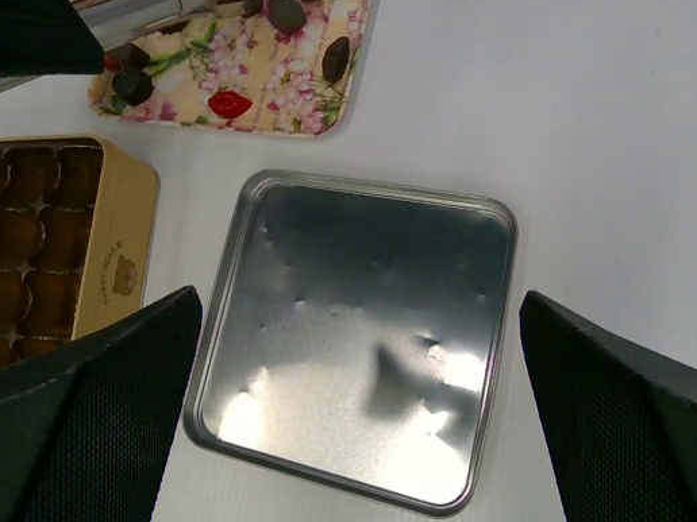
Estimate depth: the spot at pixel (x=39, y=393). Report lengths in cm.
I'd estimate 8.2 centimetres.
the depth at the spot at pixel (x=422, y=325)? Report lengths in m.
Approximately 0.323 metres.
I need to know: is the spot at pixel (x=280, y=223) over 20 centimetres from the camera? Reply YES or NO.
YES
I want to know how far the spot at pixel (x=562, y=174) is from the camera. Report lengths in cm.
I'd estimate 31.9 centimetres.
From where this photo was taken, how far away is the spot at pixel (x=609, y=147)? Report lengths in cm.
31.4 centimetres.
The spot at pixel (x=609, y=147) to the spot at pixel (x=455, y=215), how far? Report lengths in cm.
Close to 10.2 centimetres.
